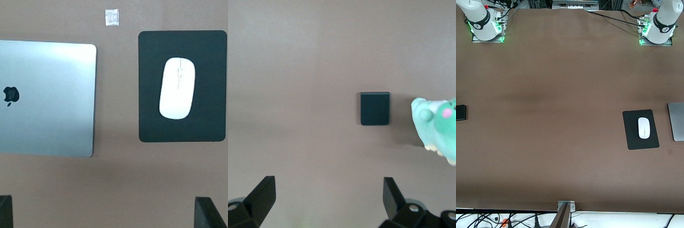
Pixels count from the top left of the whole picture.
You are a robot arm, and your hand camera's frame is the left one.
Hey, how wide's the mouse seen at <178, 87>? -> To grasp the mouse seen at <178, 87>, the gripper must open about 0.058 m.
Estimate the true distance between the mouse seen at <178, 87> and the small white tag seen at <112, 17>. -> The mouse seen at <178, 87> and the small white tag seen at <112, 17> sit about 0.177 m from each other.
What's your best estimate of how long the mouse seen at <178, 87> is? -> Judging from the image, the mouse seen at <178, 87> is about 0.114 m long.
